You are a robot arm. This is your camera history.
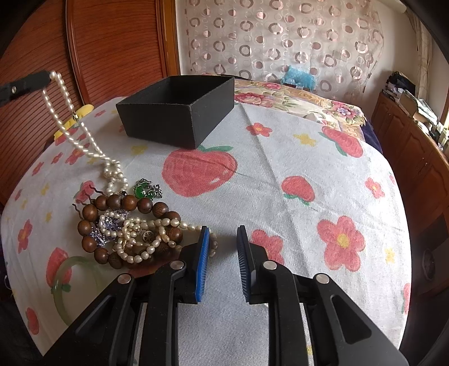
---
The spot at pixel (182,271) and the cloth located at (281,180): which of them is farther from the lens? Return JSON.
{"answer": "cloth located at (281,180)"}

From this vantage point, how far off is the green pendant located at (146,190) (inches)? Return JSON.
{"answer_in": 6.0}

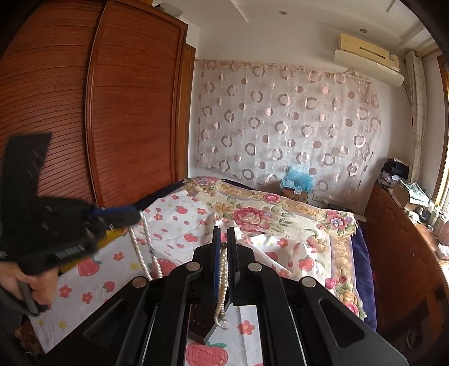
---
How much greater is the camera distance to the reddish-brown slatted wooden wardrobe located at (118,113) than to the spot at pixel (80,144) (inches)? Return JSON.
{"answer_in": 5.4}

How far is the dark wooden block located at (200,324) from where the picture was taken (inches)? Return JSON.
{"answer_in": 10.2}

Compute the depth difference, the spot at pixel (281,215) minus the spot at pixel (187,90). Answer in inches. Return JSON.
{"answer_in": -30.7}

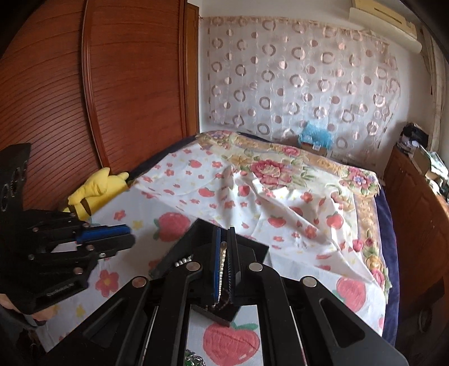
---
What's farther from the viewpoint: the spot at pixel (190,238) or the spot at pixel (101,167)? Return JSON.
{"answer": "spot at pixel (101,167)"}

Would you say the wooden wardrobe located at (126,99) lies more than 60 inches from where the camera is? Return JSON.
{"answer": false}

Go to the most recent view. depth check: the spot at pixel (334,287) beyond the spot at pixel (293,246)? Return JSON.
{"answer": false}

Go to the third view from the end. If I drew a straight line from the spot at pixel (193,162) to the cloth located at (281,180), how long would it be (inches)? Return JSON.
{"answer_in": 3.7}

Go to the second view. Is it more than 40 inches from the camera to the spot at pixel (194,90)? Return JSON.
{"answer": true}

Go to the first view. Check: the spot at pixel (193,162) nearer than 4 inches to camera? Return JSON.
{"answer": false}

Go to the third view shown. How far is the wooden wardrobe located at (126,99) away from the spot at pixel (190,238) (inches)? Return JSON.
{"answer_in": 34.7}

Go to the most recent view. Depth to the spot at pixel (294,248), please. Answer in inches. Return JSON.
{"answer_in": 21.7}

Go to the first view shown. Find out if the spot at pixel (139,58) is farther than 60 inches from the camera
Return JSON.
{"answer": false}

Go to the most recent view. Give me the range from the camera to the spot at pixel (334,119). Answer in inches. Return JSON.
{"answer_in": 58.1}

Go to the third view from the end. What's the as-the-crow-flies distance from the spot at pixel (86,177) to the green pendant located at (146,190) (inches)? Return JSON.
{"answer_in": 4.4}

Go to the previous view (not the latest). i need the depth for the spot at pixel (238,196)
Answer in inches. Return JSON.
{"answer_in": 54.5}

